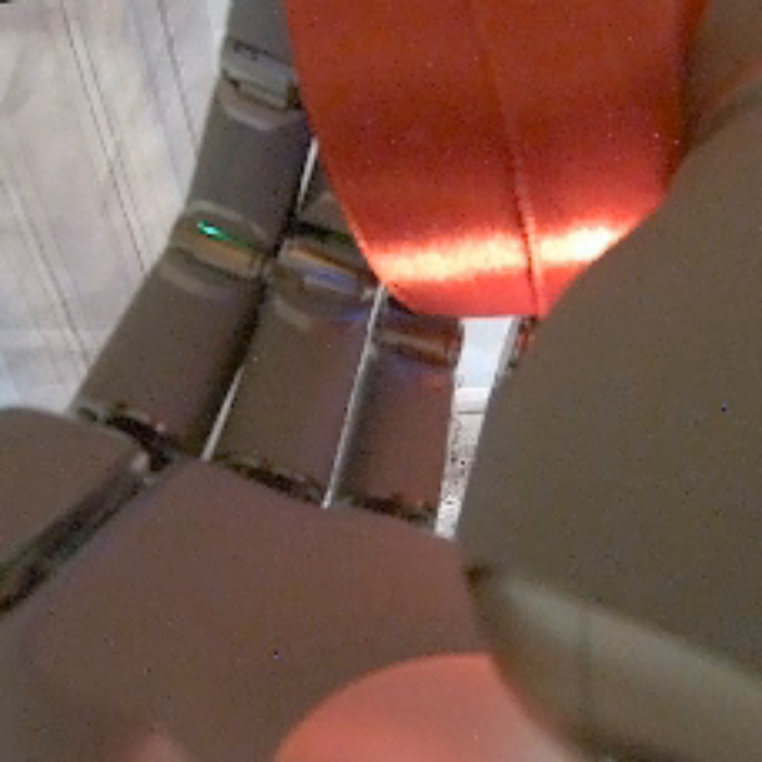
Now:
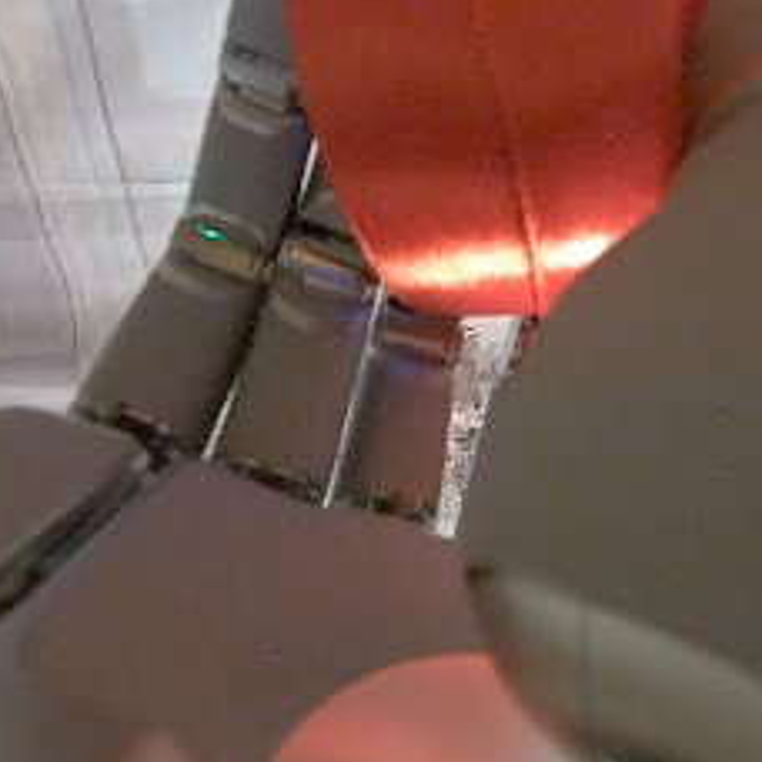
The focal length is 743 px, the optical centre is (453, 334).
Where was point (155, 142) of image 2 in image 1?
hidden
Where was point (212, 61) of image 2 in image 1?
hidden
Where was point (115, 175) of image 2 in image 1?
hidden
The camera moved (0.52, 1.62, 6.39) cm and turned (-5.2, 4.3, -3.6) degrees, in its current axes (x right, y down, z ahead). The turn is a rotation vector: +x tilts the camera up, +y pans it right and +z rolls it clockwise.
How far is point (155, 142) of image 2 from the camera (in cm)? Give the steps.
Match in image 1: hidden, so can't triangulate
Estimated depth: about 41.2 cm
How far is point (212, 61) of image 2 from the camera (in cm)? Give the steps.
Match in image 1: hidden, so can't triangulate
Estimated depth: about 38.8 cm
